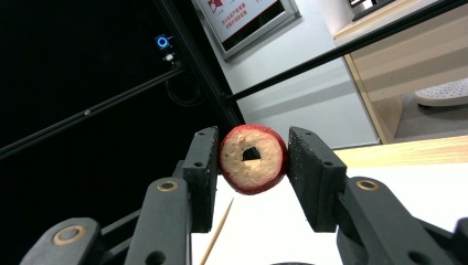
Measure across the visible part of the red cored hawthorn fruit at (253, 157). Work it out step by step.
True size ≈ 3.1 cm
Endpoints: (253, 124), (253, 193)
Size in the image = 193 - 124 = 69 px
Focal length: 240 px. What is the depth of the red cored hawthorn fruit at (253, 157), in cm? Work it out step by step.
Depth = focal length · true size / size in the image = 240 · 3.1 / 69 = 10.8 cm
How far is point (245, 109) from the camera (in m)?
1.880
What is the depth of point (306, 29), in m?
1.331
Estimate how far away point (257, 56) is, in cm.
160.0
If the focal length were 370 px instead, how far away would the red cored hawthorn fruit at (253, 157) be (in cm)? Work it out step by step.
Depth = focal length · true size / size in the image = 370 · 3.1 / 69 = 16.6 cm
